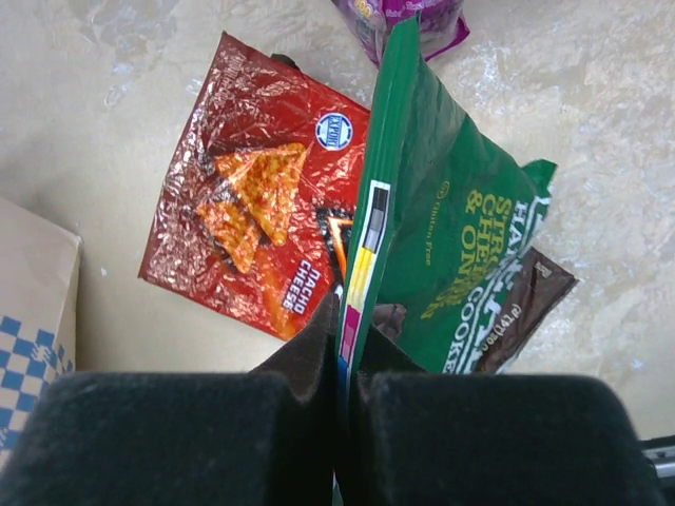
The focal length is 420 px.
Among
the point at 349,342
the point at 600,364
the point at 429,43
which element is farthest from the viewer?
the point at 600,364

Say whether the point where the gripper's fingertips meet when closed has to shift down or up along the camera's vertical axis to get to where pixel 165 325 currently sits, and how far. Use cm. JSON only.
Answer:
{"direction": "down", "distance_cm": 4.3}

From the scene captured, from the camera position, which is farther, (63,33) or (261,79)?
(63,33)

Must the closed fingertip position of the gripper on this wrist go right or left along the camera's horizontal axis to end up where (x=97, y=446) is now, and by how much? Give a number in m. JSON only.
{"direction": "left", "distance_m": 0.017}

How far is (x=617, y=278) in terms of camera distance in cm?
30.8

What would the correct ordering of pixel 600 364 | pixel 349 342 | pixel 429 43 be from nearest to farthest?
1. pixel 349 342
2. pixel 429 43
3. pixel 600 364

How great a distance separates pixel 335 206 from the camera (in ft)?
0.932

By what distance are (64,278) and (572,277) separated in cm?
39.3

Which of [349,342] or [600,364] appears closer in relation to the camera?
[349,342]

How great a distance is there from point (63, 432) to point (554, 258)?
0.335 m

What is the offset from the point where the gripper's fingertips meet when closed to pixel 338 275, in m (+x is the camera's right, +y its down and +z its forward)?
(-0.003, -0.004, 0.147)

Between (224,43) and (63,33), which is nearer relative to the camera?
(224,43)

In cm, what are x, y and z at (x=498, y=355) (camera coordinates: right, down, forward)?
(11.6, 7.3, 31.2)

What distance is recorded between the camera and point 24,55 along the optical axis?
0.351 meters

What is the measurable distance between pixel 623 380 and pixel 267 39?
0.384 metres

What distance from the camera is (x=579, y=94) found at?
0.298 meters

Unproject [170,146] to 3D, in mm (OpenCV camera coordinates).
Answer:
(-145, -94, 342)

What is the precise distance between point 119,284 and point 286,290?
6.72 inches

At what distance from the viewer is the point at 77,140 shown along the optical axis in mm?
354

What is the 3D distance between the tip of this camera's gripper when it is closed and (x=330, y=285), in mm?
149

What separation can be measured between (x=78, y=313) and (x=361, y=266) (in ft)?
1.258

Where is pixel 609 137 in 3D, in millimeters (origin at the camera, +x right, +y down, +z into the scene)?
(193, -88, 298)

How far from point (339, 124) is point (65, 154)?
9.99 inches

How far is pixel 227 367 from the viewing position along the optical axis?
35.9 centimetres

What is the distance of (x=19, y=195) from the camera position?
1.204 ft

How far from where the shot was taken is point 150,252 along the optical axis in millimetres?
289

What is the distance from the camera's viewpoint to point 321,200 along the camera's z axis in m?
0.284
